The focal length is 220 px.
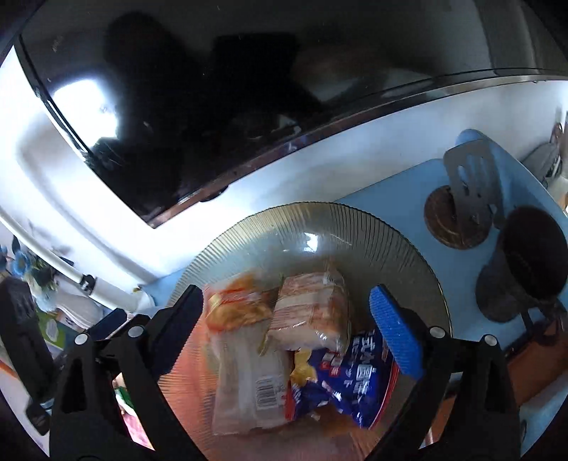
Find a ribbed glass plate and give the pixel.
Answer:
(359, 222)

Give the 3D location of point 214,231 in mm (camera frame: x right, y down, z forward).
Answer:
(-100, 3, 299)

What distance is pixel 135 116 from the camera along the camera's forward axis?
0.297 feet

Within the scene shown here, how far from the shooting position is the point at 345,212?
0.17 m

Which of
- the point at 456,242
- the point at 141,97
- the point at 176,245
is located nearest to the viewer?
the point at 141,97

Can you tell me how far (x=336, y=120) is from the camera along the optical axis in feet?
0.38

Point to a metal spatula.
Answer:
(472, 177)

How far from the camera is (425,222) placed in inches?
8.14

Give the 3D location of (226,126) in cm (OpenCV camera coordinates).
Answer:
(-3.3, -5.8, 11.1)

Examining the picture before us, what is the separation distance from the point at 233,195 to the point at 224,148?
5.71 inches

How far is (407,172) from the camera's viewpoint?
256 millimetres

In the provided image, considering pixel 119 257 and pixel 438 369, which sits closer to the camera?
pixel 438 369

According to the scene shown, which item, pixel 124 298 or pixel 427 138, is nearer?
pixel 427 138

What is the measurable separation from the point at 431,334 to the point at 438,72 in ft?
0.51

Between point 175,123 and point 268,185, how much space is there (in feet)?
0.53

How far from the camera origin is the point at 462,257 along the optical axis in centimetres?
16.5

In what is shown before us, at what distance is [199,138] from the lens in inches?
4.40

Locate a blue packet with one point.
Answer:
[350,381]

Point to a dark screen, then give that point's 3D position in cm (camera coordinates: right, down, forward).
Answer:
(213, 106), at (-3.9, -6.7, 10.1)

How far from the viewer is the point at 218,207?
0.889 ft

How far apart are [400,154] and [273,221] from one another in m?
0.18
